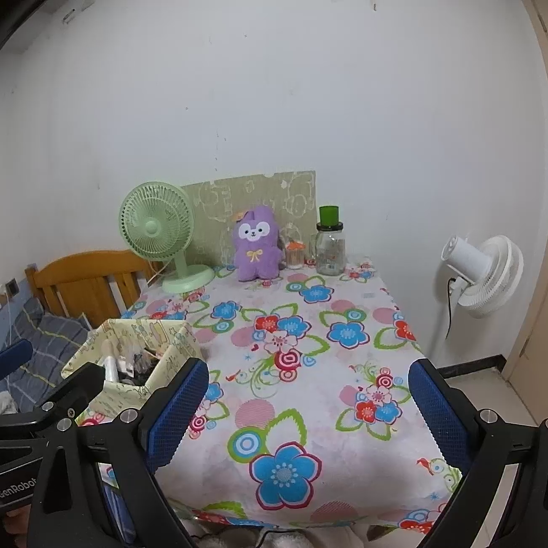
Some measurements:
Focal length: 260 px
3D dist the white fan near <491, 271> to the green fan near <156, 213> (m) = 0.94
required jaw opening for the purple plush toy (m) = 0.12
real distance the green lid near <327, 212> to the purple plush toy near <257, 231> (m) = 0.20
